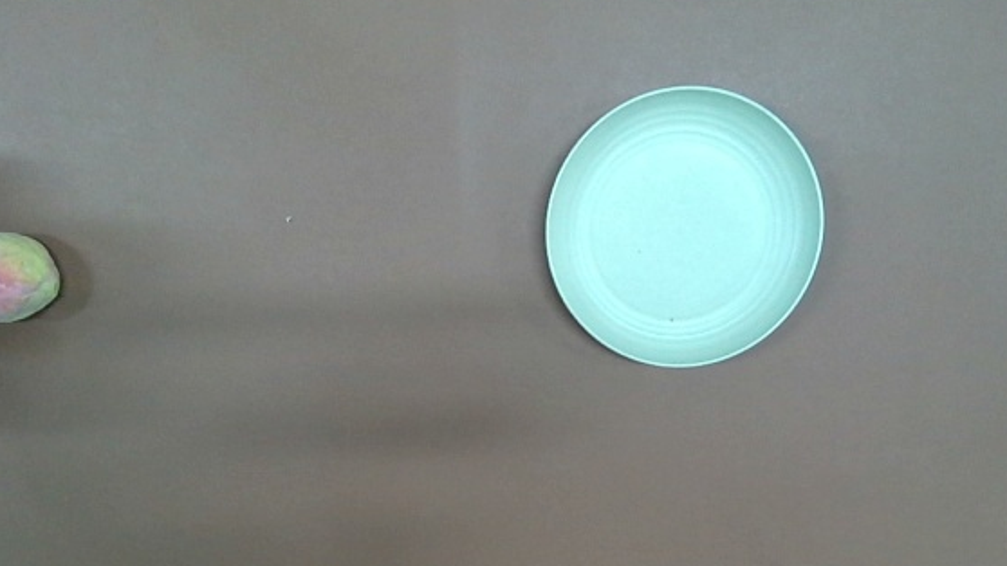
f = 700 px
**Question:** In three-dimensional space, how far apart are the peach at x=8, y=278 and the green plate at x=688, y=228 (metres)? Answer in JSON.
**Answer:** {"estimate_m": 0.573}

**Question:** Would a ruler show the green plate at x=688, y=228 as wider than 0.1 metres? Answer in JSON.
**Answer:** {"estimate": true}

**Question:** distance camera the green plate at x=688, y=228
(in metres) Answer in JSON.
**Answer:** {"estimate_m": 0.584}

